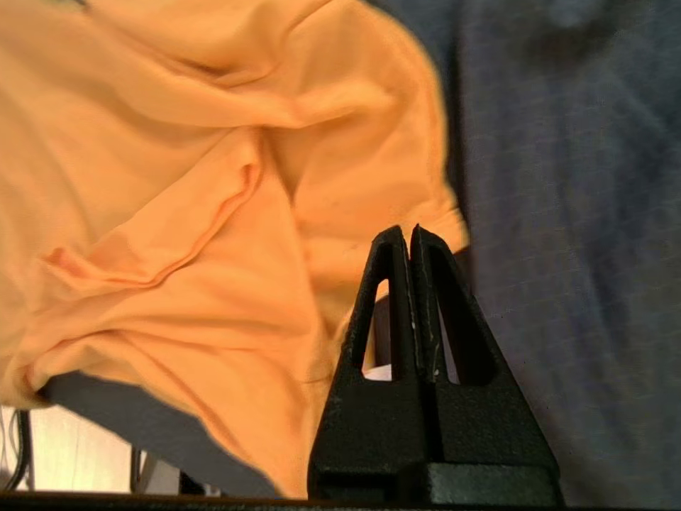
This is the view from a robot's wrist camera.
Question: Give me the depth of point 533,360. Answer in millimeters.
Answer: Relative to the camera, point 533,360 sits at a depth of 160 mm.

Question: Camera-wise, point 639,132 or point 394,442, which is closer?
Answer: Of point 639,132 and point 394,442, the one in front from the camera's view is point 394,442.

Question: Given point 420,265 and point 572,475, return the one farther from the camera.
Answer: Looking at point 420,265 and point 572,475, the one further back is point 572,475.

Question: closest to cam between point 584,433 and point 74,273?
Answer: Comparing how far point 584,433 and point 74,273 are from the camera, the nearer is point 584,433.

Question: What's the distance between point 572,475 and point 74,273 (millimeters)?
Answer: Going straight from point 572,475 to point 74,273 covers 258 mm.

